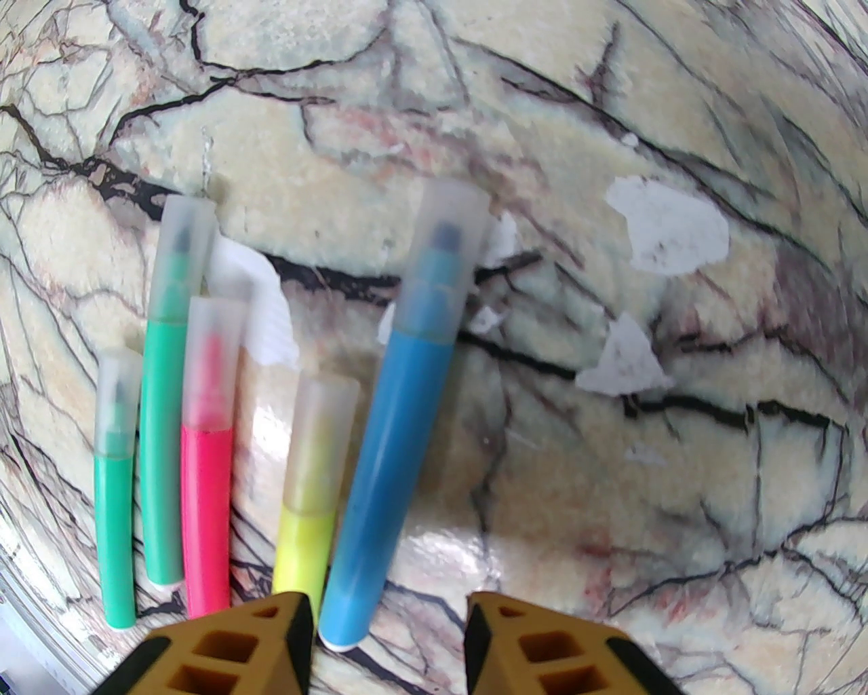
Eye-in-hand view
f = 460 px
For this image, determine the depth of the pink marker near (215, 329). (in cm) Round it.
Roughly 12 cm
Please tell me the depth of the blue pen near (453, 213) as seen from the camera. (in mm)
Roughly 102 mm
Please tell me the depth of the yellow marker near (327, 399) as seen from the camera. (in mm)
Roughly 111 mm
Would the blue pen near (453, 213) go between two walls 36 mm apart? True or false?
True
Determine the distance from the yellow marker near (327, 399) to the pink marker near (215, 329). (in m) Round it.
Roughly 0.04 m
